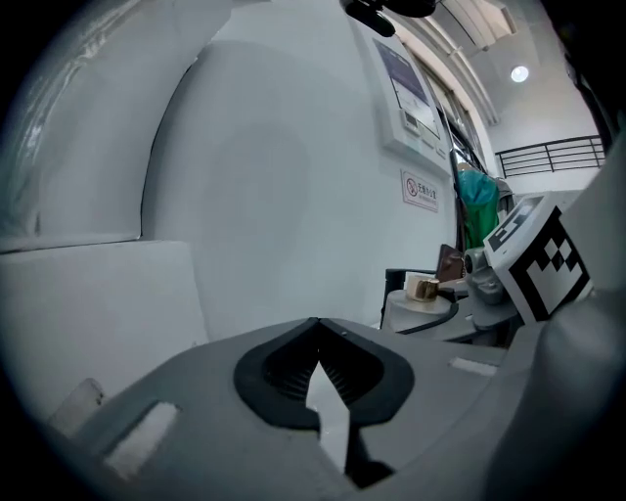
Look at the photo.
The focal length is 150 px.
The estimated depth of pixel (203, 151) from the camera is 21 cm.
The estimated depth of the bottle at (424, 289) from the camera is 11 cm.
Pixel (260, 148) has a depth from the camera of 25 cm.
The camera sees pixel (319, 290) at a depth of 32 cm.
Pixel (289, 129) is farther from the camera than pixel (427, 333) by 18 cm.
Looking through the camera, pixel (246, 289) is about 26 cm away.
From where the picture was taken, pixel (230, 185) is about 24 cm away.
